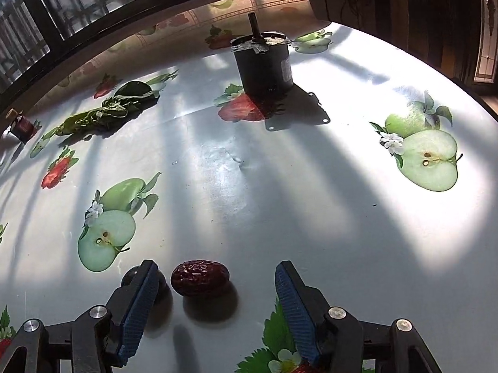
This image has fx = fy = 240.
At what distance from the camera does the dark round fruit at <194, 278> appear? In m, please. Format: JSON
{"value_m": 0.119}
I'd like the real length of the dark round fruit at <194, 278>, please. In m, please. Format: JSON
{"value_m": 0.031}
